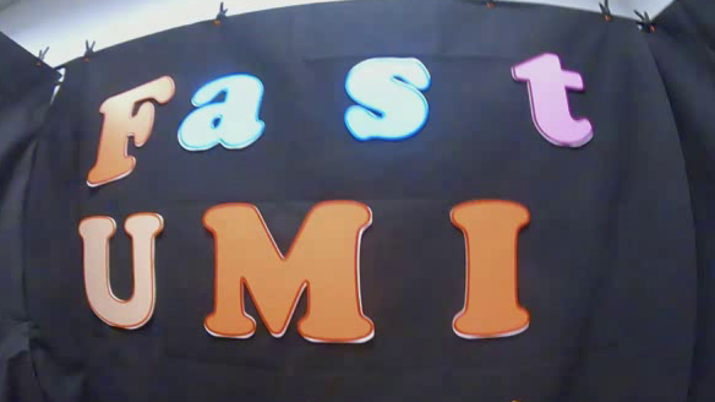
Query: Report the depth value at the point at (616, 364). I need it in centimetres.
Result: About 66.0 cm.
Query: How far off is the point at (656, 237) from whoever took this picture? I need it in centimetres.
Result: About 70.3 cm.
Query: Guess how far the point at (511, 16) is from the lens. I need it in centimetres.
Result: About 93.3 cm.
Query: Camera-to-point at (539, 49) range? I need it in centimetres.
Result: About 88.6 cm.
